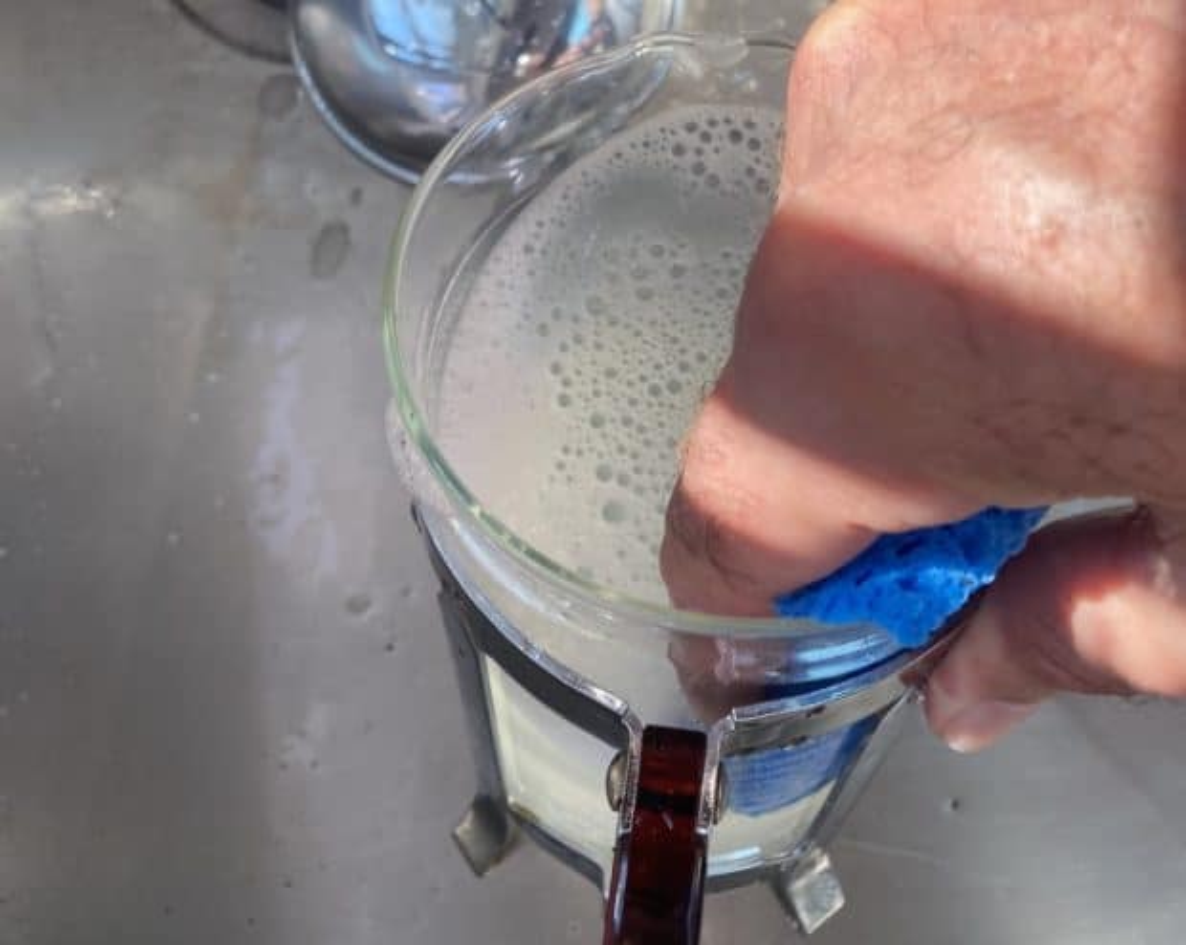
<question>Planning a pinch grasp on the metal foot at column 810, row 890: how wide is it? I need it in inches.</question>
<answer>My estimate is 0.6 in.</answer>
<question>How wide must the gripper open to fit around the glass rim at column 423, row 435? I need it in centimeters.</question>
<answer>I'd put it at 9.3 cm.</answer>
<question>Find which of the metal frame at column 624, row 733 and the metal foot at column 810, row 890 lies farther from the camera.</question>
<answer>I'd go with the metal foot.</answer>
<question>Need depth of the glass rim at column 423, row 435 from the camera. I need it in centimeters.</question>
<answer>Approximately 37.0 cm.</answer>
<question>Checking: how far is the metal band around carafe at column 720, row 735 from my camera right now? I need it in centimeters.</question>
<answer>The depth is 39.0 cm.</answer>
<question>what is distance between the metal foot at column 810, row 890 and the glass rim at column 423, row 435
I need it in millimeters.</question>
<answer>My estimate is 203 mm.</answer>
